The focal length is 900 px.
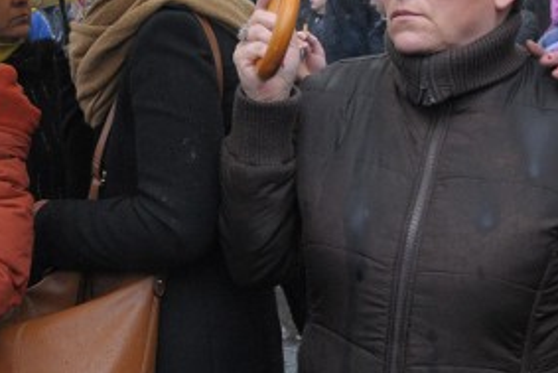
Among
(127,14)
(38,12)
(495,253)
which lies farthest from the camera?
(38,12)

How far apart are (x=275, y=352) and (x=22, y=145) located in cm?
76

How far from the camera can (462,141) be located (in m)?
1.71

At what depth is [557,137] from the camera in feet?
5.54

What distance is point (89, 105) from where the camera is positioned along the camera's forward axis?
2.10 m

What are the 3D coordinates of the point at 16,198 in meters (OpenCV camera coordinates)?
(-0.55, 0.03, 1.91)

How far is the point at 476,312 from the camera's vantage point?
1.65 metres

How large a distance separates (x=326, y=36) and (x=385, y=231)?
238 inches

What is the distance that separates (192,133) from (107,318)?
425mm

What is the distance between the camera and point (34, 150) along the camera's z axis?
8.28 ft

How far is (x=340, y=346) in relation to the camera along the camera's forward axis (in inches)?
70.4

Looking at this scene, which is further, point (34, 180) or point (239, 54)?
point (34, 180)

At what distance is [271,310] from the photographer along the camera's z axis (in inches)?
86.0

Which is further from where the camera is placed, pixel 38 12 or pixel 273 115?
pixel 38 12

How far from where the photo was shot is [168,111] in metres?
1.87

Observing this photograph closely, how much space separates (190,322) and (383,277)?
0.50 m

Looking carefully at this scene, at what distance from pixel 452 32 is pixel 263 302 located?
31.5 inches

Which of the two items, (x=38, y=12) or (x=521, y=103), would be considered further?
(x=38, y=12)

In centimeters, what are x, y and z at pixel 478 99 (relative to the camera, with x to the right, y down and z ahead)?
(38, -17, 174)

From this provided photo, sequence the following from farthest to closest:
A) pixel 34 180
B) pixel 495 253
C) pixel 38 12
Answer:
pixel 38 12 → pixel 34 180 → pixel 495 253

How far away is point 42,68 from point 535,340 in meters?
1.72

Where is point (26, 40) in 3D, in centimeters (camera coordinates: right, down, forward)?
(-81, -47, 292)

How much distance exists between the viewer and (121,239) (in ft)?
6.15
